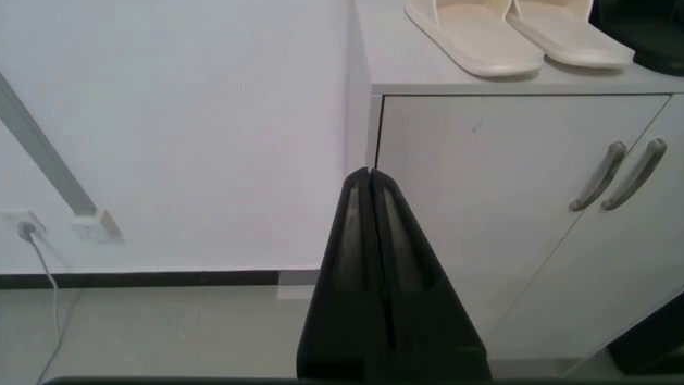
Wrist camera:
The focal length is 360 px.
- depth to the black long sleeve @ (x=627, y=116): black long sleeve not found
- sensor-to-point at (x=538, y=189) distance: 34.4 cm
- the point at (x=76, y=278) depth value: 83.9 cm
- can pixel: not in view
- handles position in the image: (x=610, y=166)
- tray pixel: not in frame
